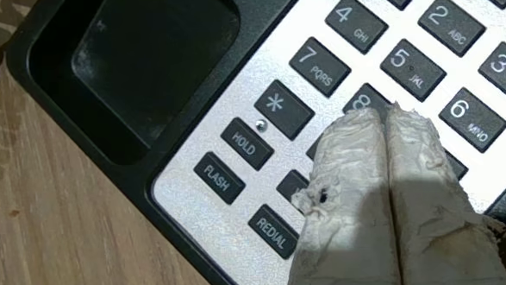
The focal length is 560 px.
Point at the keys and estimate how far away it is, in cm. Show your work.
Pixel: (414, 55)
Endpoints: (391, 52), (433, 88)
Apparent span = √((433 - 391)² + (88 - 52)²) = 55 px
True span ≈ 1.4 cm
Depth = focal length · true span / apparent span = 560 · 1.4 / 55 = 14.3 cm
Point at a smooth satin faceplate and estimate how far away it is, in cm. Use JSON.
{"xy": [286, 53], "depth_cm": 15.3}
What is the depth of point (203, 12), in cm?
16.8
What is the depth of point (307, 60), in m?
0.150
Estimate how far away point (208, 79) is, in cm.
15.8
